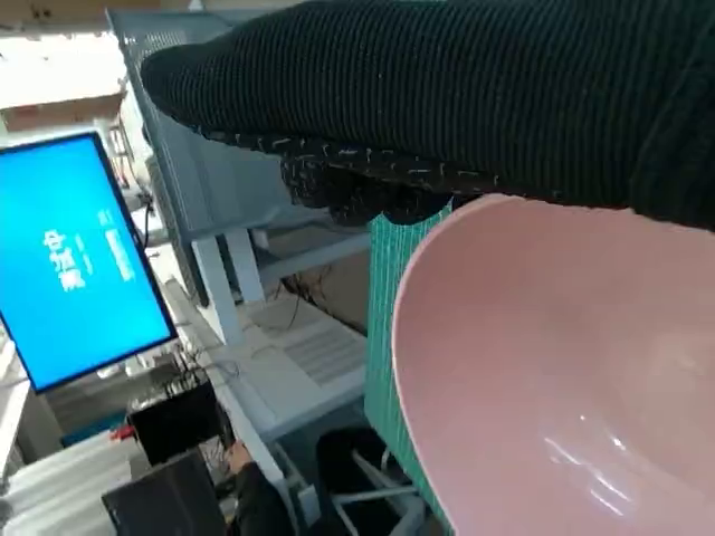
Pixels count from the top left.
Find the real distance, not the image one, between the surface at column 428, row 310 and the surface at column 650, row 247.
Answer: 0.079 m
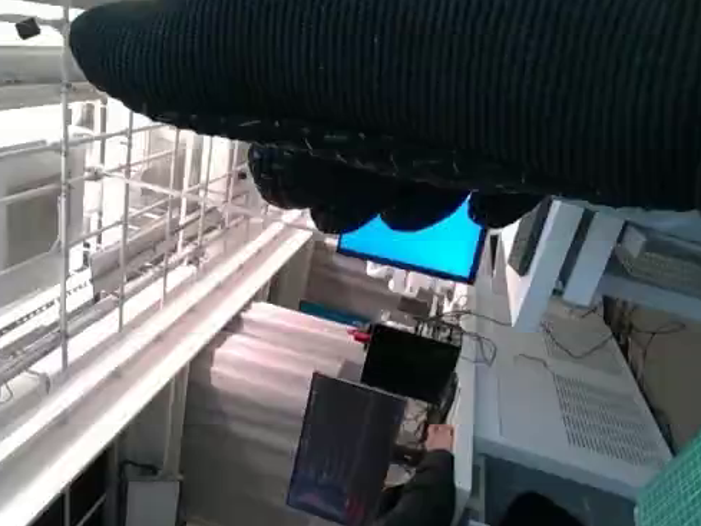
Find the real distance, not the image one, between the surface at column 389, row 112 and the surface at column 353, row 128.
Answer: 0.005 m
